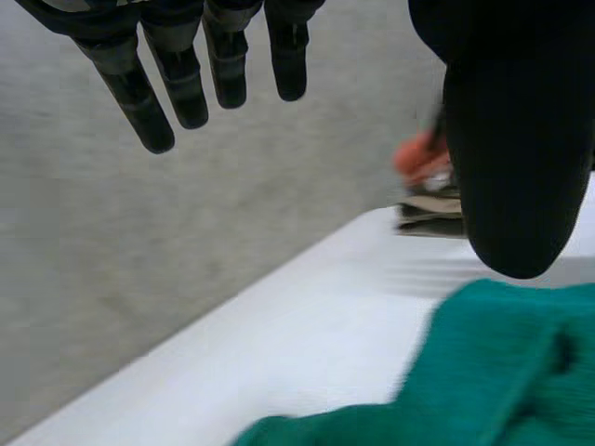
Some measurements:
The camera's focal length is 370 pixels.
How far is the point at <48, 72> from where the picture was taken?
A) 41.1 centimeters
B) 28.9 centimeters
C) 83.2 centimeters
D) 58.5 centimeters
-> D
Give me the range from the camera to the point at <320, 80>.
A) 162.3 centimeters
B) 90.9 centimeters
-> B
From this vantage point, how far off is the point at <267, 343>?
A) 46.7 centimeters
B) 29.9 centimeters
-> A
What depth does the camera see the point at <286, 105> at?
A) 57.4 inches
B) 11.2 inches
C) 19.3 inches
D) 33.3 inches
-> D
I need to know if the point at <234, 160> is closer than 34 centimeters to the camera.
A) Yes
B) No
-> B
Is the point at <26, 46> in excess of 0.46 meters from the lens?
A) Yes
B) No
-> A
